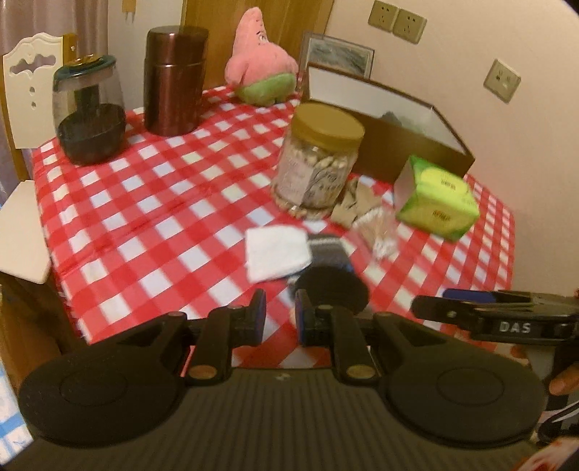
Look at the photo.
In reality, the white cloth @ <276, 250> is 7.5 cm wide.
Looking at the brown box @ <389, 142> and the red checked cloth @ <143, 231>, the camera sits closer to the red checked cloth.
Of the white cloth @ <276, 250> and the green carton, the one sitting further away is the green carton.
